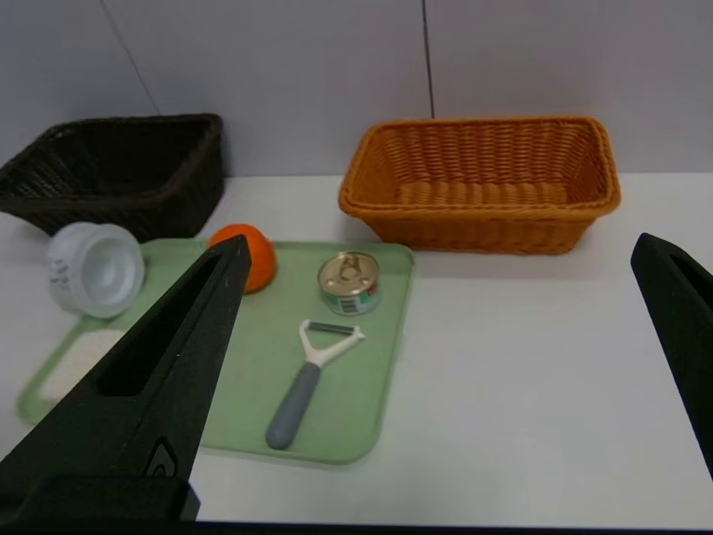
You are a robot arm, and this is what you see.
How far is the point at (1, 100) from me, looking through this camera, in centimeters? 77.6 centimeters
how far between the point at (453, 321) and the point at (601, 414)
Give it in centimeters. 16.4 centimeters
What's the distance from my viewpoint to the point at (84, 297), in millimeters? 541 millimeters
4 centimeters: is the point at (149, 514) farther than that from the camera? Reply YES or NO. YES
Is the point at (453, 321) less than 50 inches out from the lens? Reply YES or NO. YES
